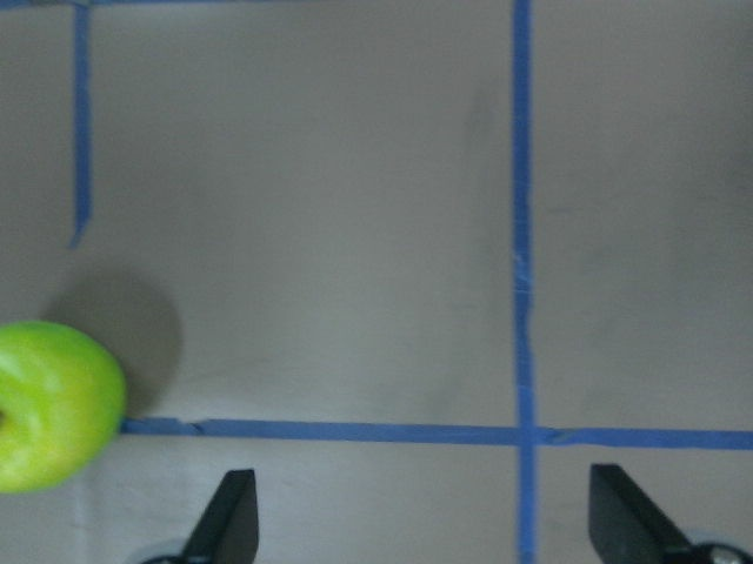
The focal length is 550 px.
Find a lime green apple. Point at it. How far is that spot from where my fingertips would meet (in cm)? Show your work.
Where the fingertips would meet: at (419, 478), depth ≈ 16.0 cm
Lime green apple: at (61, 382), depth ≈ 25.2 cm
Forward = object depth - fingertip depth = 25.2 - 16.0 = 9.2 cm
Right of the fingertips ≈ -15.8 cm
Down from the fingertips ≈ -1.1 cm
Straight-line distance = √(forward² + right² + down²) = √(9.2² + (-15.8)² + (-1.1)²) = 18.3 cm
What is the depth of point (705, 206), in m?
0.279
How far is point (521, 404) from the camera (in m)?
0.289
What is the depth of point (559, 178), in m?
0.285
